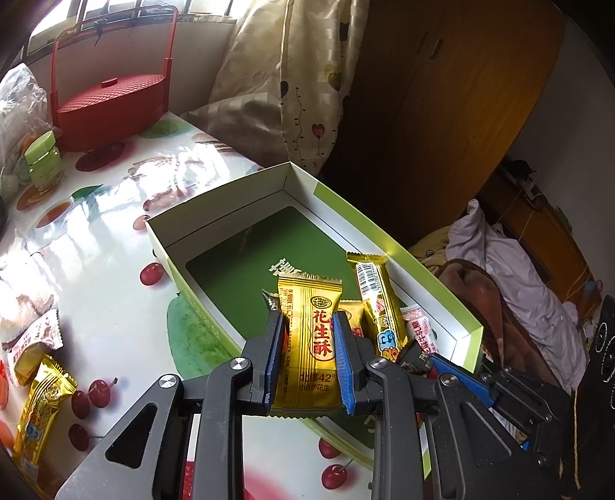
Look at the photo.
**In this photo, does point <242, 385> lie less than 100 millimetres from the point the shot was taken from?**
yes

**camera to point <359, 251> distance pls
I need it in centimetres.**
Around 21.8 centimetres.

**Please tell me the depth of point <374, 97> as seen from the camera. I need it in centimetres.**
Somewhere near 63.8 centimetres.

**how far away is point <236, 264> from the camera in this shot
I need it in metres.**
Roughly 0.175 metres from the viewpoint.

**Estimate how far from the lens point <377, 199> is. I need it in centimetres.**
88.9 centimetres, roughly.

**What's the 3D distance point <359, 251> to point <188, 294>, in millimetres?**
Best guess: 154 millimetres.

